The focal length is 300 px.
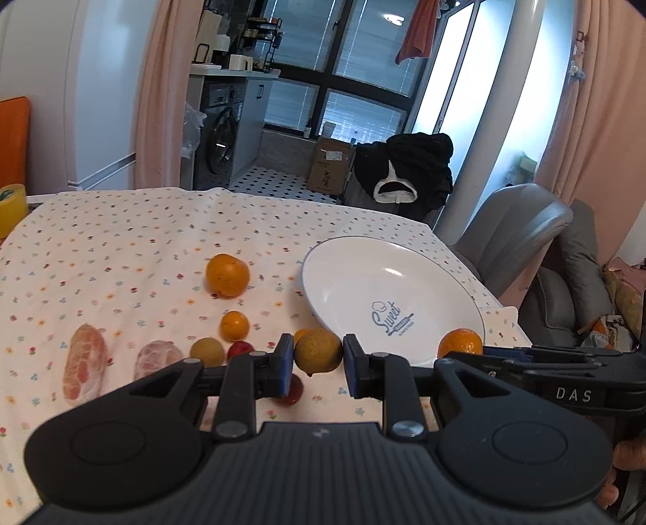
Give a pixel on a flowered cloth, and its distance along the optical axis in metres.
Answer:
(121, 242), 0.306 metres

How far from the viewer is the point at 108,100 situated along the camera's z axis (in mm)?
664

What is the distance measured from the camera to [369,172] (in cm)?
117.5

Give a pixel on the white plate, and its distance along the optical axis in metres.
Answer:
(436, 279), 0.365 metres

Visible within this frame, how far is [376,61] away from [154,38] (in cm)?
212.6

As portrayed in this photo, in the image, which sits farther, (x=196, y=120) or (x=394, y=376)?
(x=196, y=120)

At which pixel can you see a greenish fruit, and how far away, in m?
(207,352), 0.211 m

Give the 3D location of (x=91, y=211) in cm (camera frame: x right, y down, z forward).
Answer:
(-33.3, -8.5, 33.8)

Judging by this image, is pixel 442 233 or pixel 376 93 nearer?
pixel 442 233

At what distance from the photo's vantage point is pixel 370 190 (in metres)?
1.20

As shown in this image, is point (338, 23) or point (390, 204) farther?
point (338, 23)

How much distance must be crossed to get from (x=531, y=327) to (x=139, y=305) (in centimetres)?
145.1

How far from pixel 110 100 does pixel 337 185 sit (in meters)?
2.00

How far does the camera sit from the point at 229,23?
1.82m

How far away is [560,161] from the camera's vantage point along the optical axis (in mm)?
854

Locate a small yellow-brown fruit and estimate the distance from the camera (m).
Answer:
(318, 349), 0.132 m

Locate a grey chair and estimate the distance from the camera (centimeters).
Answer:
(521, 226), 95.4 centimeters

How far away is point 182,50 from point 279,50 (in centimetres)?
183.8

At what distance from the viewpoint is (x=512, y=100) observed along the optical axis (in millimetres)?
920

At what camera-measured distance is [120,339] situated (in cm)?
20.9

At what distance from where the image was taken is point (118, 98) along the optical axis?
708 millimetres

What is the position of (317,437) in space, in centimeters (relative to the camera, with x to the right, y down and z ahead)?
(-0.1, 3.6, 5.7)
